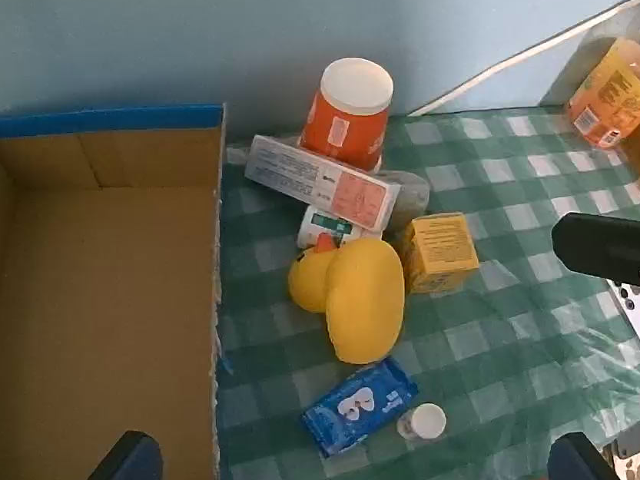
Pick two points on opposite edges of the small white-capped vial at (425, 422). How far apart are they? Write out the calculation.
Actual span ~ 3.6 cm
Edges: (398, 422), (446, 422)
Span in the image = 446 - 398 = 48 px
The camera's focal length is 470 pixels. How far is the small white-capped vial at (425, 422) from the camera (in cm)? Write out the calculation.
Distance from the camera = focal length * actual span / span in the image = 470 * 3.6 / 48 = 35.2 cm
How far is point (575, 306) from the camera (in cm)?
41.4
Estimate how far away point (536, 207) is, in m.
0.443
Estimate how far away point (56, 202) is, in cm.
36.4
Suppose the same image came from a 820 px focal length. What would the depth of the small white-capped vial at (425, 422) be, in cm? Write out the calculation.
Distance from the camera = focal length * actual span / span in the image = 820 * 3.6 / 48 = 61.5 cm
